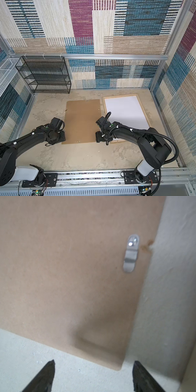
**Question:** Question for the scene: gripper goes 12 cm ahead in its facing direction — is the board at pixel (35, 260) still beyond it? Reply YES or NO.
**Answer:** NO

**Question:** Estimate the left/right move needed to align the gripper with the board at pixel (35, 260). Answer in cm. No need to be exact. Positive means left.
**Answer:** +5

